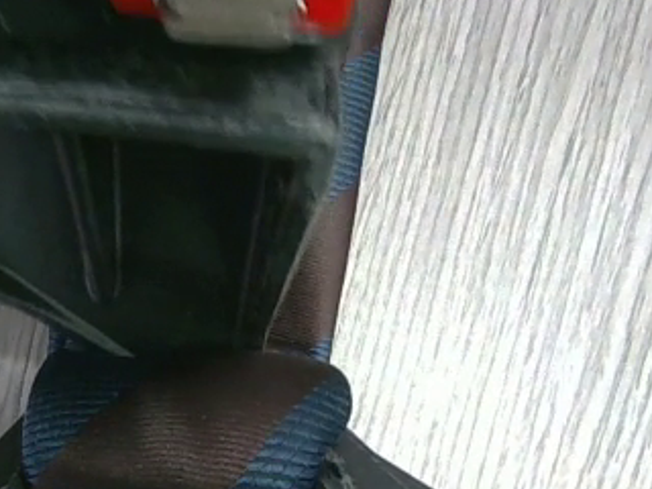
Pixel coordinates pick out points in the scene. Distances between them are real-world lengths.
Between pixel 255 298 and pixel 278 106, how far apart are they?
41 millimetres

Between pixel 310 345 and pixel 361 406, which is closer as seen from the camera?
pixel 310 345

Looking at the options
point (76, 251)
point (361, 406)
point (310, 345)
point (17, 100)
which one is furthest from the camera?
point (361, 406)

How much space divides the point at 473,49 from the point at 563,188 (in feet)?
0.105

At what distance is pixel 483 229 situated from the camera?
0.161 meters

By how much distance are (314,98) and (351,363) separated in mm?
98

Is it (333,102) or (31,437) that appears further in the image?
(31,437)

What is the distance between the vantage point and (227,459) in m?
0.105

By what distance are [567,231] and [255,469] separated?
8.9 centimetres

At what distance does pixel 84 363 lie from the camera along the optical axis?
11.0 centimetres

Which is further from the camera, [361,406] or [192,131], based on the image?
[361,406]

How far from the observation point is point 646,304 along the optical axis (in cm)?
16.8

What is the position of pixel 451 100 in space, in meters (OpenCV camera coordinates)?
(0.023, -0.027, 0.160)

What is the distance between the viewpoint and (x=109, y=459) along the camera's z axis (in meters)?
0.102

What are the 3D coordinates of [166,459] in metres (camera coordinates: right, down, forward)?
(-0.021, 0.028, 0.102)

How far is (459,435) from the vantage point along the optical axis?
0.160 m

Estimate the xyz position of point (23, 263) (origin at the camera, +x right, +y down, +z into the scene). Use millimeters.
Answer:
(-38, 2, 96)

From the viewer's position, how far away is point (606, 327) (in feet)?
0.545

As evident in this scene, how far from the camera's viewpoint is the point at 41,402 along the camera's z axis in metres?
0.106

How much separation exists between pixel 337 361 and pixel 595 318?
2.05 inches

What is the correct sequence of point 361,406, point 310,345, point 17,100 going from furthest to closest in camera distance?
point 361,406, point 310,345, point 17,100

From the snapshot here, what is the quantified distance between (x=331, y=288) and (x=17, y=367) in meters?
0.061

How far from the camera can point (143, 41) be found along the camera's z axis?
6.2 centimetres
